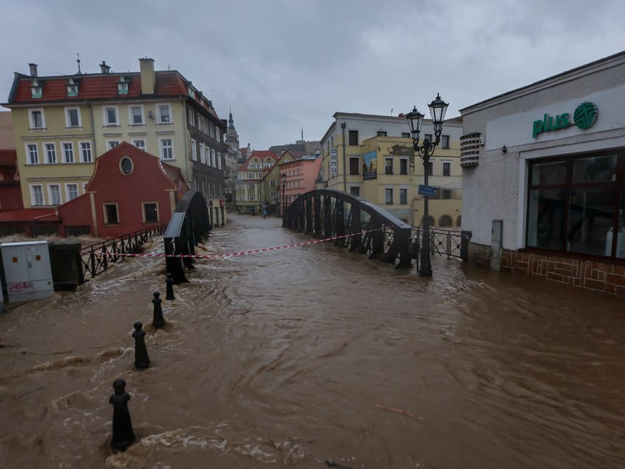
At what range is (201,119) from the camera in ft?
118

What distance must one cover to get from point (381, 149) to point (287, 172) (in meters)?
27.9

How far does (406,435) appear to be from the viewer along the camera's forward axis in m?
3.08

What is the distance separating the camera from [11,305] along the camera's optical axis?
7.72 m

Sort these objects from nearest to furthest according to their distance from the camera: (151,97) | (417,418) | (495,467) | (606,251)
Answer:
(495,467) → (417,418) → (606,251) → (151,97)

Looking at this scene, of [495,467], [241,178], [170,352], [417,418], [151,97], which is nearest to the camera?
[495,467]

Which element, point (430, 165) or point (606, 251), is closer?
point (606, 251)

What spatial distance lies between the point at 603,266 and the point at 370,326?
17.4ft

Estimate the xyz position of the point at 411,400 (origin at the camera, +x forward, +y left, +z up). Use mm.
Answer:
(3609, -1044, -1718)

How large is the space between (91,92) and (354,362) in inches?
1405

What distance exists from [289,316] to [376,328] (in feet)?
5.58

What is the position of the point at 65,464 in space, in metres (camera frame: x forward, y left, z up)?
(3.17, 1.93, -1.84)

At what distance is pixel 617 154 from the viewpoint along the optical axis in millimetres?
6621

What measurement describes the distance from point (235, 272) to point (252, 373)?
664 centimetres

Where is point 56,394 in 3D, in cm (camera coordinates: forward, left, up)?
(432, 271, -174)

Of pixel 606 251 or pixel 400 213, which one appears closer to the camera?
pixel 606 251

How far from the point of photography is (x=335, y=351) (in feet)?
16.4

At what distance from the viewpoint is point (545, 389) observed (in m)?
3.60

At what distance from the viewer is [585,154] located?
7273 millimetres

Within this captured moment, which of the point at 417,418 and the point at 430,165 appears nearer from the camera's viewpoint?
the point at 417,418

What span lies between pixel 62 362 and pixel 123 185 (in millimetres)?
22150

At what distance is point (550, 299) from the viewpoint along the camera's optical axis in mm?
6708

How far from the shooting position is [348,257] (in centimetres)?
1312
